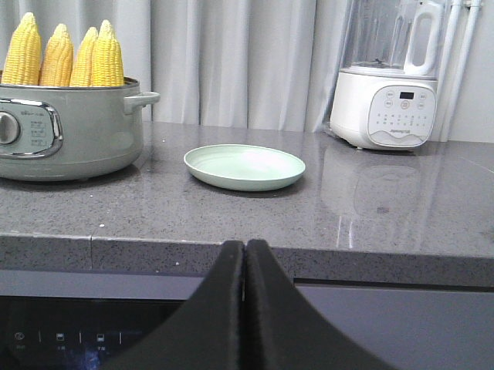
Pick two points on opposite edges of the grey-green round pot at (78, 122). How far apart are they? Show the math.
Physical span ≈ 12.2 cm
Endpoints: (77, 87), (81, 178)
Span in the image = √((81 - 77)² + (178 - 87)²) = 91 px
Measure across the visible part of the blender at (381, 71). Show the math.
Physical span ≈ 21.1 cm
Endpoints: (341, 67), (436, 77)
Span in the image = √((436 - 341)² + (77 - 67)²) = 96 px
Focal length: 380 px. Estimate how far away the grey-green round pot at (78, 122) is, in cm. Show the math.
Distance = focal length · physical span / span in the image = 380 · 12.2 / 91 = 50.9 cm
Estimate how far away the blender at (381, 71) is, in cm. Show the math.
Distance = focal length · physical span / span in the image = 380 · 21.1 / 96 = 83.5 cm
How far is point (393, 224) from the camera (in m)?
0.499
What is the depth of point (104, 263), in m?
0.416
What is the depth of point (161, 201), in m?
0.510
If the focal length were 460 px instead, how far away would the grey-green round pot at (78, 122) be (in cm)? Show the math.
Distance = focal length · physical span / span in the image = 460 · 12.2 / 91 = 61.7 cm
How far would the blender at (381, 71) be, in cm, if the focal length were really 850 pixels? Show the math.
Distance = focal length · physical span / span in the image = 850 · 21.1 / 96 = 186.8 cm
